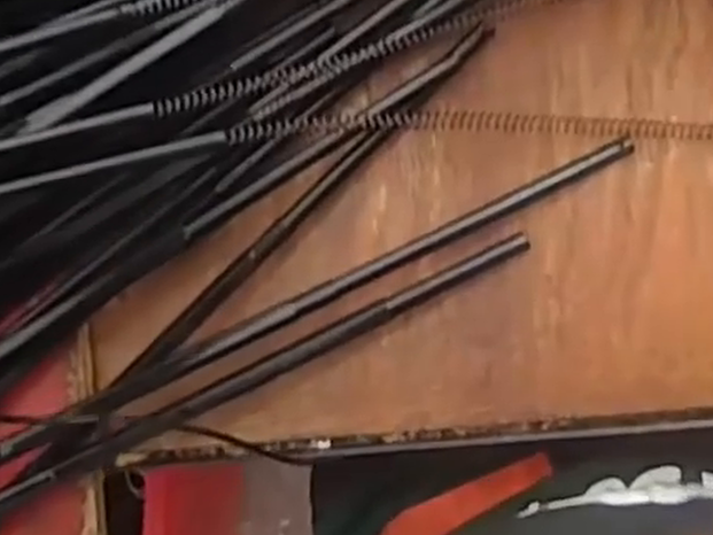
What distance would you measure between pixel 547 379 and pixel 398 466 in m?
0.16

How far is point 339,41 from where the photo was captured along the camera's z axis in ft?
1.43

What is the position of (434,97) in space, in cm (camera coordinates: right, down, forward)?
(3.7, -8.1, 43.5)

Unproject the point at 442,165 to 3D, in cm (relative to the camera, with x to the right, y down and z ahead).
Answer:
(4.1, -4.9, 43.9)

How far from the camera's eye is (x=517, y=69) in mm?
425

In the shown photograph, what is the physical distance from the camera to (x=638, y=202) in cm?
42.4

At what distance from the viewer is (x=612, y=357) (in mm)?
426

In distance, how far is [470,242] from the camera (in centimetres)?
43.8

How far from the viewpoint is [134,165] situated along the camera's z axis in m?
0.44

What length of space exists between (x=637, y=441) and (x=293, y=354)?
0.19 meters

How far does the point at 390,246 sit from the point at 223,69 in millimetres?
115

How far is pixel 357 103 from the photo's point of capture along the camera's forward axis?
17.37 inches

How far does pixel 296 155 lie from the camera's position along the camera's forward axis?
44.6cm

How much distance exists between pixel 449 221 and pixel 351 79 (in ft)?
0.27

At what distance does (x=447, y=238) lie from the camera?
44.1 centimetres

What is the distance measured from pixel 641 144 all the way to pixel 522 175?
0.06 metres

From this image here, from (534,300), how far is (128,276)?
0.20 metres

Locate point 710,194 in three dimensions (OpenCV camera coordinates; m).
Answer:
(0.162, -0.033, 0.417)
